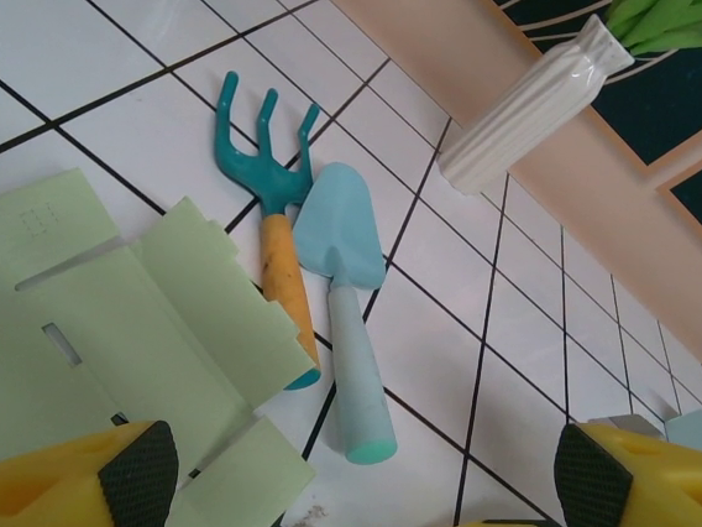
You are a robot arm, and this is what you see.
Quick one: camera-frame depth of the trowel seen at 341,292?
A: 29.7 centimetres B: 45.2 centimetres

A

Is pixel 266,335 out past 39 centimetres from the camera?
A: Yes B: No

B

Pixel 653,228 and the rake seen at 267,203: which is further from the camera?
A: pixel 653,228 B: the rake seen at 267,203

A

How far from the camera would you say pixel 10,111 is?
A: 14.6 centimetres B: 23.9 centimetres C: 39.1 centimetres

B

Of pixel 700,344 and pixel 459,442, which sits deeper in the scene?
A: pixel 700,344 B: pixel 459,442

A

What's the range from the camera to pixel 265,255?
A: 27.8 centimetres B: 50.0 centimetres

A

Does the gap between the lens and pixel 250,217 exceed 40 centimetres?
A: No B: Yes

A

